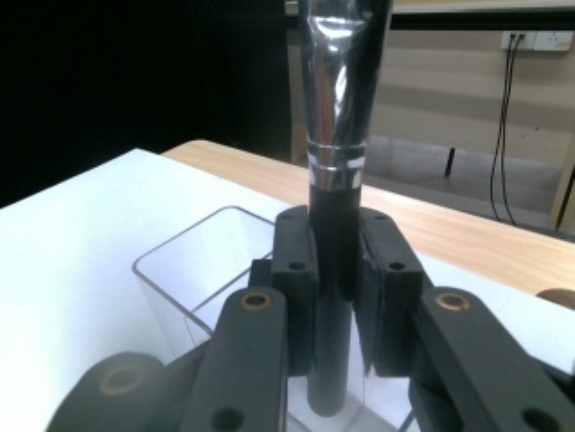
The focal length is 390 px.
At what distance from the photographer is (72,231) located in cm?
40.1

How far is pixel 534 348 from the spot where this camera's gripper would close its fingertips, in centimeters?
18.7

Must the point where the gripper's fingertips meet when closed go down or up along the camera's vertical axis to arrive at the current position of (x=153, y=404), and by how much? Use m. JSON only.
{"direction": "down", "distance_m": 0.018}

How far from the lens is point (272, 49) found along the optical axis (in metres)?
1.19

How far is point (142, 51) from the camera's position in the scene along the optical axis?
859 millimetres

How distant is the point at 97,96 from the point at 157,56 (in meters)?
0.17

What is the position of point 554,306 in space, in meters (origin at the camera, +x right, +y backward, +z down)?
(0.172, -0.246, 0.058)

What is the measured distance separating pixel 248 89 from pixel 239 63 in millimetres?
80

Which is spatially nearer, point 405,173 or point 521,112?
point 521,112

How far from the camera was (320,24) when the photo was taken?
6.6 centimetres

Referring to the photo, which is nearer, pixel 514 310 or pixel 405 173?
pixel 514 310

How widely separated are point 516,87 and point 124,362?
53.41 inches

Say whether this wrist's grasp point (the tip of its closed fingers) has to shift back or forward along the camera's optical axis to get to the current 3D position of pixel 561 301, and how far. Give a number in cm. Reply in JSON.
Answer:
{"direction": "forward", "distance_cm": 16.3}

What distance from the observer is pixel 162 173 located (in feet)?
1.60

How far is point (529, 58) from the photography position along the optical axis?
42.66 inches

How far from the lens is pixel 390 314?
7.3 cm

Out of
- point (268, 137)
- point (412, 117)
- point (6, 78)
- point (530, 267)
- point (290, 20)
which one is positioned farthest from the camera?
point (412, 117)

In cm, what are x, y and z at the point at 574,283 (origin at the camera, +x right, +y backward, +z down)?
(21.5, -28.6, 5.1)

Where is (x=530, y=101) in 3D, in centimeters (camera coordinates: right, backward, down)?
(72.5, -113.7, -34.0)

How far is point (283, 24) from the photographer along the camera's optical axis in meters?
1.17

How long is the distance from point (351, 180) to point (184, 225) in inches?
12.81

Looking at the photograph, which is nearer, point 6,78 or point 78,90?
point 6,78

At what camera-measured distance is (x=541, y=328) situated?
234 millimetres

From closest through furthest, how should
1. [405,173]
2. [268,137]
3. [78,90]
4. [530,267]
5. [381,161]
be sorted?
[530,267], [78,90], [268,137], [405,173], [381,161]

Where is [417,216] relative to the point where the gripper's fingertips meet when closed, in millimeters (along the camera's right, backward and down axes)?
(117, -270, -5)

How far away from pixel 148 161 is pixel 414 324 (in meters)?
0.51

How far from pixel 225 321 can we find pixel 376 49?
52 millimetres
